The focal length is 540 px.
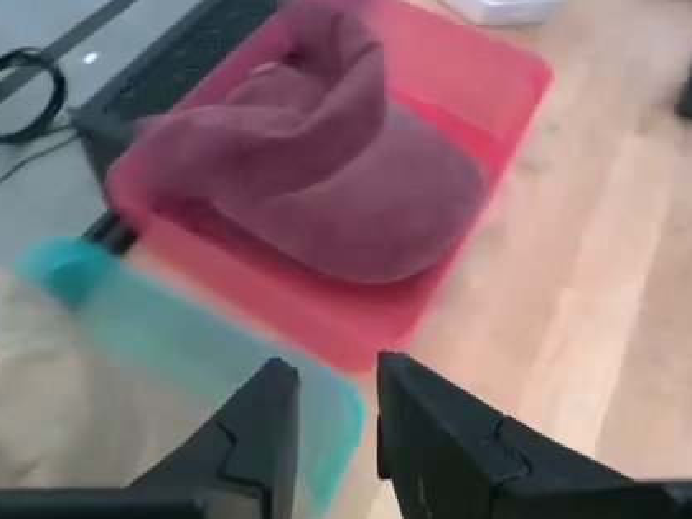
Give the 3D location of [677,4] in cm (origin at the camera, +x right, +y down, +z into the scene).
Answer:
(32.0, -24.8, 56.4)

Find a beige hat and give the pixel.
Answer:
[56, 391]

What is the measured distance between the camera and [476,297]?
356 millimetres

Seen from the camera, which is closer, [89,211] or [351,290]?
[351,290]

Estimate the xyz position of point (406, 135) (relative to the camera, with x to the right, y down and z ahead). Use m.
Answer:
(0.035, -0.074, 0.328)

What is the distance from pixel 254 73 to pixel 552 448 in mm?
317

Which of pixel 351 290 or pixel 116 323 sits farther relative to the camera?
pixel 351 290

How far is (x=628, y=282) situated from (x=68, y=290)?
0.351 meters

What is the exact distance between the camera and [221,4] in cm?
84.4

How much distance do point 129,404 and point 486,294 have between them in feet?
0.760

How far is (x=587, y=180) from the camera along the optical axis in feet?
1.394

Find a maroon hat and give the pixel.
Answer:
(318,160)

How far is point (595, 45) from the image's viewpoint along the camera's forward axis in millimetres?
514

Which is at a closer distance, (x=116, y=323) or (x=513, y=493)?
(x=513, y=493)

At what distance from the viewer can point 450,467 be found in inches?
2.76

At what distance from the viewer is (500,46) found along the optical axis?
38.4 cm

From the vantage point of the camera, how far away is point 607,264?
385mm

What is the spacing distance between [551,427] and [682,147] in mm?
275

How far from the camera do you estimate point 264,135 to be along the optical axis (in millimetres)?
277
